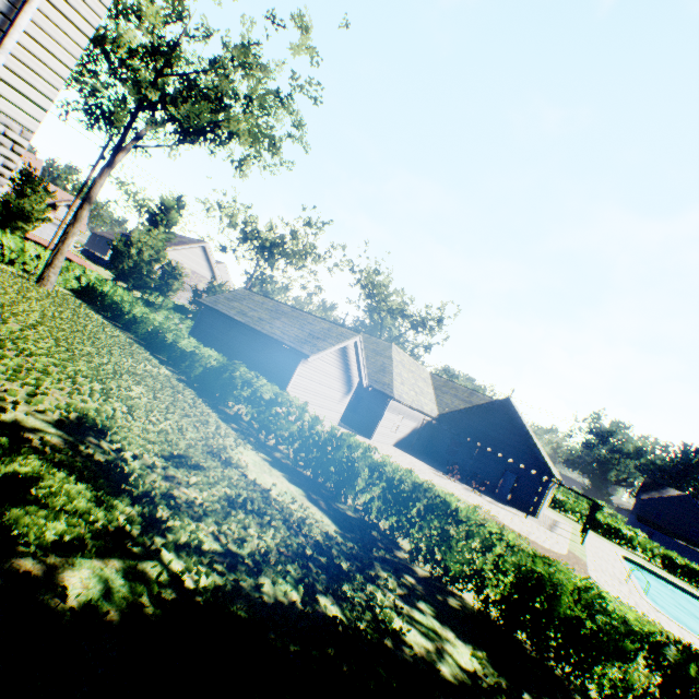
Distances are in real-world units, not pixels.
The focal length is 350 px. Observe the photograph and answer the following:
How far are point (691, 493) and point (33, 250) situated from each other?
11095 centimetres

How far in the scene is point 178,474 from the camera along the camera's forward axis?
20.2ft

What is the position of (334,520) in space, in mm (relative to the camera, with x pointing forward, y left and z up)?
(8719, 368, -4264)

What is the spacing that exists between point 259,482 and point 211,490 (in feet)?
7.45

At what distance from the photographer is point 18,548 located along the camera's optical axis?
292 centimetres

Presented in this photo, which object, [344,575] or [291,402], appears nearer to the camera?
[344,575]

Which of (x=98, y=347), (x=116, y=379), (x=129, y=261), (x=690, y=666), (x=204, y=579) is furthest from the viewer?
(x=129, y=261)

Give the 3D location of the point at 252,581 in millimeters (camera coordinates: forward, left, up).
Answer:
(4531, 1253, -3009)

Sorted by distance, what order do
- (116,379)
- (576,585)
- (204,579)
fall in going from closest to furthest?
(204,579) < (576,585) < (116,379)

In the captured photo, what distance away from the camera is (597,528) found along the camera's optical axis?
3841 centimetres

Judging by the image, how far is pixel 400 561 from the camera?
330 inches

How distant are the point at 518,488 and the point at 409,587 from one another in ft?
80.5

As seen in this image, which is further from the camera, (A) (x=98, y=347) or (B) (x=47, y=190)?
(B) (x=47, y=190)

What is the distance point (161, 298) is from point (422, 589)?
4731 cm

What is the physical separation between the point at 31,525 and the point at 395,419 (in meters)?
24.5

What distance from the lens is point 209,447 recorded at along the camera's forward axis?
8.24m

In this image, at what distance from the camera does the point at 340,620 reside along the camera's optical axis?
4750mm

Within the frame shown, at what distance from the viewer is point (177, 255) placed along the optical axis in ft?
184

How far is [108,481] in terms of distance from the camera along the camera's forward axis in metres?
4.49

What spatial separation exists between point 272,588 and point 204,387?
41.4ft

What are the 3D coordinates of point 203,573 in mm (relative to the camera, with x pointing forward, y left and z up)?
(3988, 1664, -2561)

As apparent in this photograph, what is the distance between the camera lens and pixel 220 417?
12.1 metres

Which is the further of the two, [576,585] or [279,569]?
[576,585]
